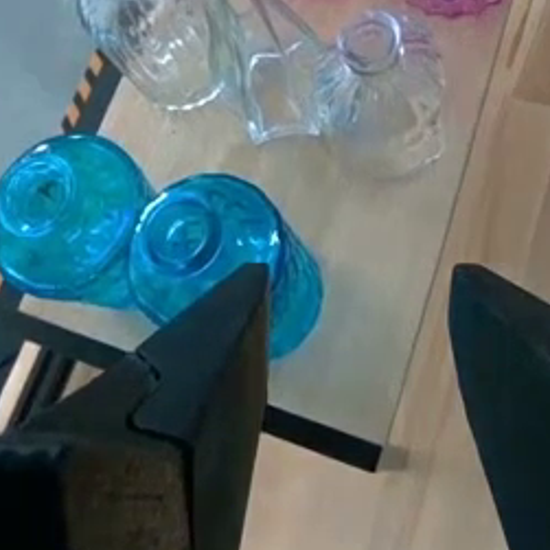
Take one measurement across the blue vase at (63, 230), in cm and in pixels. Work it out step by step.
Actual size: about 6.5 cm
Endpoints: (52, 296), (81, 137)
Size in pixels = sqrt((81 - 52)^2 + (296 - 137)^2) = 162 px
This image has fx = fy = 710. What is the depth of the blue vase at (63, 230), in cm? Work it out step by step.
Distance from the camera = focal length * actual size / size in pixels = 710 * 6.5 / 162 = 28.5 cm
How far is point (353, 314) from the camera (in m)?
0.33
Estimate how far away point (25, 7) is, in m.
1.77
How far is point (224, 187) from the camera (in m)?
0.26
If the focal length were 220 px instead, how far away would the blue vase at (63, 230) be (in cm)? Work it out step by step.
Distance from the camera = focal length * actual size / size in pixels = 220 * 6.5 / 162 = 8.8 cm
